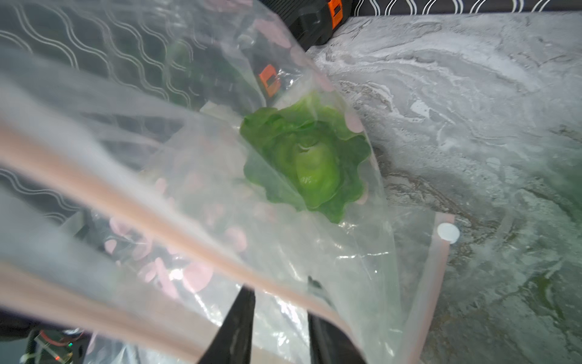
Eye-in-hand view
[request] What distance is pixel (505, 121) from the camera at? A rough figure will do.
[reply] 24 cm
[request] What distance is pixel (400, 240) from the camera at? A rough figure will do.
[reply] 22 cm
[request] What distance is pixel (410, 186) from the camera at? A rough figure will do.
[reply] 24 cm
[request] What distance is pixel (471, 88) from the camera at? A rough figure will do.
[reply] 28 cm
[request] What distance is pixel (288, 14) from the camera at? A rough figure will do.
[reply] 45 cm
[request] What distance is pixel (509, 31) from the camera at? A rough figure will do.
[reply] 31 cm
